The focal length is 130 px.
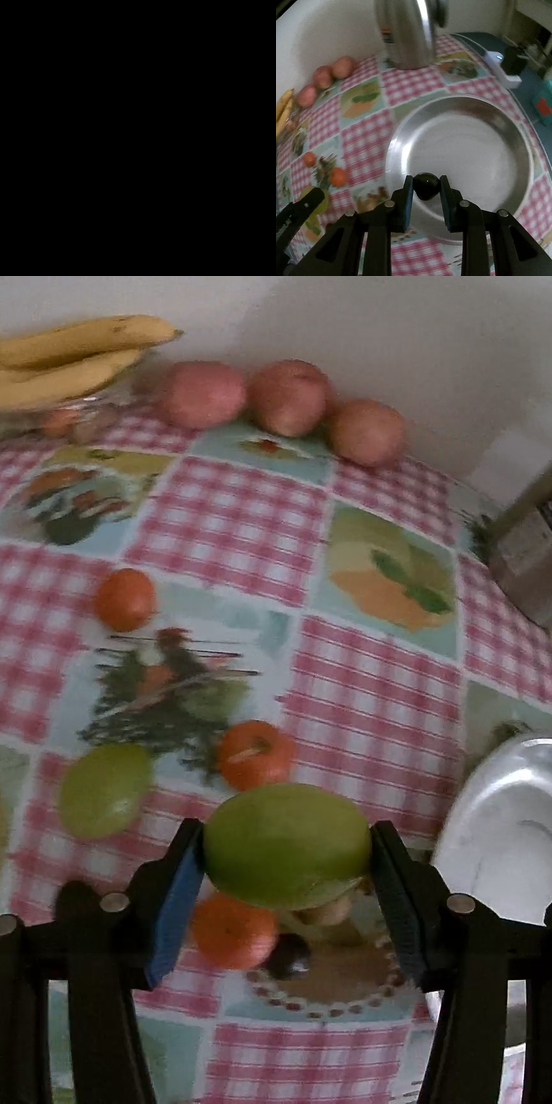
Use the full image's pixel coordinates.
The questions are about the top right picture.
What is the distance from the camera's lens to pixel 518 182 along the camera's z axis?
150 millimetres

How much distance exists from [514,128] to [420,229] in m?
0.212

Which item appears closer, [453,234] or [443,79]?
[453,234]

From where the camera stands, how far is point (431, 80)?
26.0 cm

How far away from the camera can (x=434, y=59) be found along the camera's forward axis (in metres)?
0.279

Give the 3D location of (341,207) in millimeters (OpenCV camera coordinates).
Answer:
(-145, 130, 199)

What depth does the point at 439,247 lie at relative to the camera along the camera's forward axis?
15.0 centimetres

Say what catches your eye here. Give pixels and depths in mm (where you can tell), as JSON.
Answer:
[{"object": "steel plate", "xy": [468, 148], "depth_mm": 200}, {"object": "steel kettle", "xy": [404, 32]}, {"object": "teal box", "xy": [551, 106]}, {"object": "small dark round fruit", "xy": [426, 190], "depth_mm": 110}]

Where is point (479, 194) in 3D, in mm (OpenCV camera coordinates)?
(101, 87, 171)

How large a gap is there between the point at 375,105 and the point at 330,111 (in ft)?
0.451

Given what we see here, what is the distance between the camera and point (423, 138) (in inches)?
8.50

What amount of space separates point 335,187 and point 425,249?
204 millimetres

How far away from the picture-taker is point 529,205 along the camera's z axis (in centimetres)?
13.8

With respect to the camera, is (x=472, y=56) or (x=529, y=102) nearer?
(x=529, y=102)

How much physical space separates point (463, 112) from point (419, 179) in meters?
0.151

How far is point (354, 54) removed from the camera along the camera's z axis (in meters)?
0.323

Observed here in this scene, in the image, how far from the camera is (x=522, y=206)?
121 mm

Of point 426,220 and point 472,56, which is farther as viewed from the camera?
point 472,56
